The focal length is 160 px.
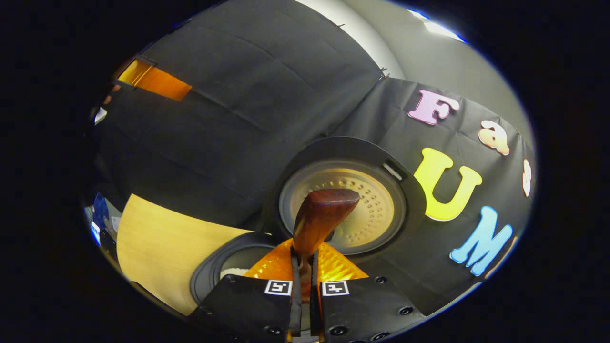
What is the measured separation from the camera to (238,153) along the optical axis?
75.5 centimetres

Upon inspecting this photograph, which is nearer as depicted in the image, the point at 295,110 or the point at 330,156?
the point at 330,156

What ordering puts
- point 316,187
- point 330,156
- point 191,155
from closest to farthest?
point 330,156 < point 316,187 < point 191,155

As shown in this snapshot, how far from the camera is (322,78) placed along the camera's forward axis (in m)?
0.81

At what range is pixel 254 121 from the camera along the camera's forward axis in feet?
2.38

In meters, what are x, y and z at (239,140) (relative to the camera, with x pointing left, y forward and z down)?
(0.348, 0.728, -0.202)

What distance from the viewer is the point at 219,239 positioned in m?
0.36

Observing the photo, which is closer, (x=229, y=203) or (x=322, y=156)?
(x=322, y=156)

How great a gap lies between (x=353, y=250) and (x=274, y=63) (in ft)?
3.16

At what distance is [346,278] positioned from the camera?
7.2 centimetres

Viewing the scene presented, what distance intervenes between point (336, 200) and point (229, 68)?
84.6 cm

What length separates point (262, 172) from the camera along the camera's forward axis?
2.890ft

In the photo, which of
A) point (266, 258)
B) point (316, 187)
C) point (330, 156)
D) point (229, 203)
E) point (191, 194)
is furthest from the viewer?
point (229, 203)

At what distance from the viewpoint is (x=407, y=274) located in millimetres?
405

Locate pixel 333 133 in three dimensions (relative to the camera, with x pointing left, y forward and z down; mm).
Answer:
(-187, 1022, -326)

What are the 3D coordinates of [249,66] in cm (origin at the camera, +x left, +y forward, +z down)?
(29.4, 55.5, -62.8)

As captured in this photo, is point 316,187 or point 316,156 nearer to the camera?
point 316,156

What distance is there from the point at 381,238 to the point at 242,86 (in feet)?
2.82

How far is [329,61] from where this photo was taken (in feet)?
2.49

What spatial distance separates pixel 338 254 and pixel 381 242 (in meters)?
0.17

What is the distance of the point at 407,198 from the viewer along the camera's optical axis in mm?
181

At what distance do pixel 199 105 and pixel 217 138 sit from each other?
22.4 cm

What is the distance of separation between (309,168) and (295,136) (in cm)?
72.9
